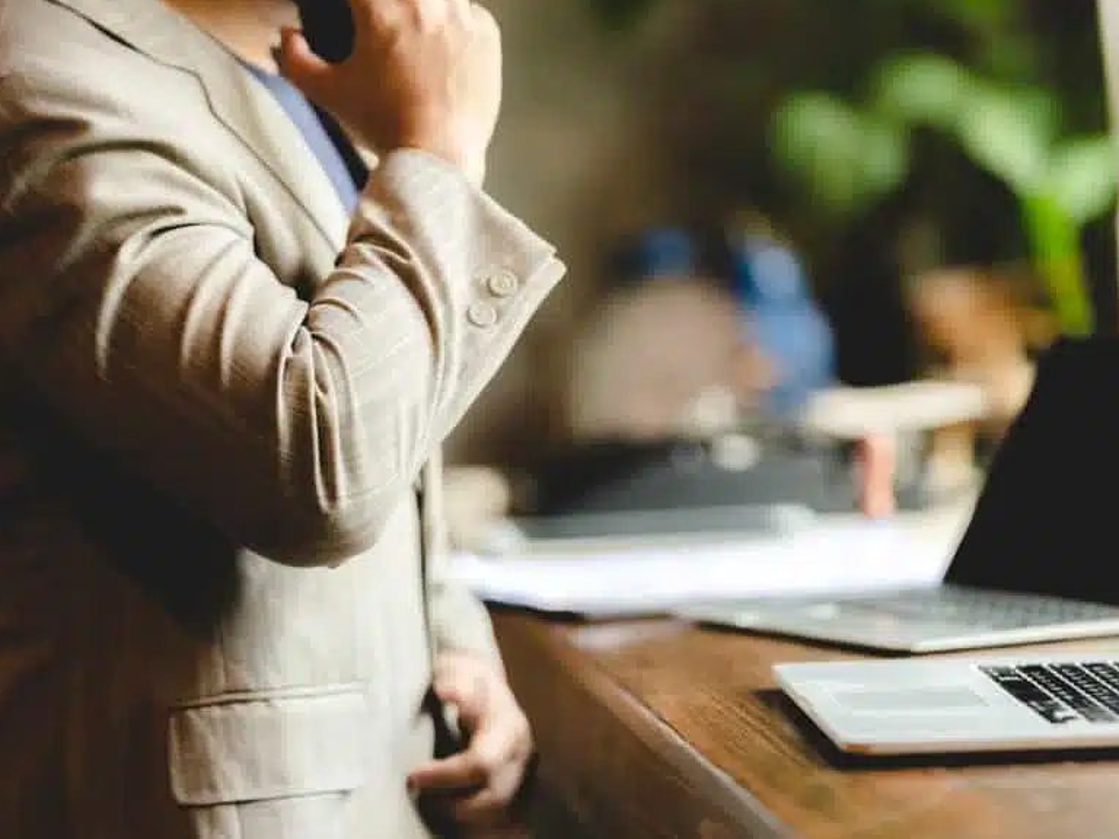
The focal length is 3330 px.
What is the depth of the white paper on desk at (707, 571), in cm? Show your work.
Endpoints: (471, 587), (954, 550)
Physical size ≈ 34.8 cm
Size in the image = √((954 − 471)² + (587 − 550)²) = 484 px
Distance from the camera = focal length × physical size / size in the image = 3330 × 34.8 / 484 = 239.4 cm
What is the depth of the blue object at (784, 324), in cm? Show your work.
Endpoints: (742, 233), (798, 410)
Physical size ≈ 19.3 cm
Size in the image = √((798 − 742)² + (410 − 233)²) = 186 px
Distance from the camera = focal length × physical size / size in the image = 3330 × 19.3 / 186 = 345.5 cm
